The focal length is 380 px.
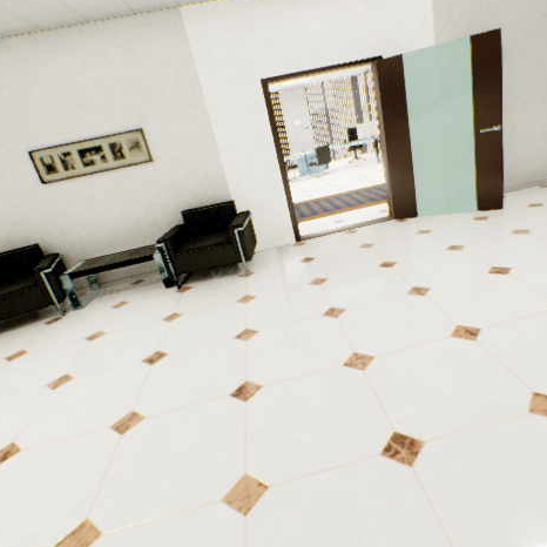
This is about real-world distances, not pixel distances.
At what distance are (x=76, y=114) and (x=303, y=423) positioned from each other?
4.54 m

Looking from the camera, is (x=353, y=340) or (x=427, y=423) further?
(x=353, y=340)

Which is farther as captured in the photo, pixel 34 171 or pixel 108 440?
pixel 34 171

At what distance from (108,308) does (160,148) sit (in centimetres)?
205

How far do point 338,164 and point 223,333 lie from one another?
11.8m

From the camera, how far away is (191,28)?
4.48m

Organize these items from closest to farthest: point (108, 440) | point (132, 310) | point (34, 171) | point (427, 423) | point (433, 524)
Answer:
point (433, 524) → point (427, 423) → point (108, 440) → point (132, 310) → point (34, 171)

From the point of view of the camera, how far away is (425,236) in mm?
4344

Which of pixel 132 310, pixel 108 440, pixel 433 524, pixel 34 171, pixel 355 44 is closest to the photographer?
pixel 433 524

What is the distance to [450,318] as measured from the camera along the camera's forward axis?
2.60 metres

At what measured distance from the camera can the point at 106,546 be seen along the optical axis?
5.50ft

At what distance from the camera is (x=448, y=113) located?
16.1ft

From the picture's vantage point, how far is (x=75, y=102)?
468 cm

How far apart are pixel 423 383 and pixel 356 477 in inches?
27.8

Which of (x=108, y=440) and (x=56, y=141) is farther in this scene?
(x=56, y=141)

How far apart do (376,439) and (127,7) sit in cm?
480

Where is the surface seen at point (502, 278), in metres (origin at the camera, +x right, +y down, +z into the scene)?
(1.92, 0.05, 2.95)

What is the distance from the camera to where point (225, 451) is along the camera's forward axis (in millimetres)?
1995

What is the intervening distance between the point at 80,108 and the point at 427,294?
4462 mm

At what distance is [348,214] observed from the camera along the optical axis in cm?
626

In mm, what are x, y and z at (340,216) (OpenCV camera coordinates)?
(1157, -950, 6219)

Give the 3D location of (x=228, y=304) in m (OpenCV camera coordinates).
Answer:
(-0.43, 0.31, 3.82)

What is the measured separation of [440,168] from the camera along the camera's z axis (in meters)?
5.15
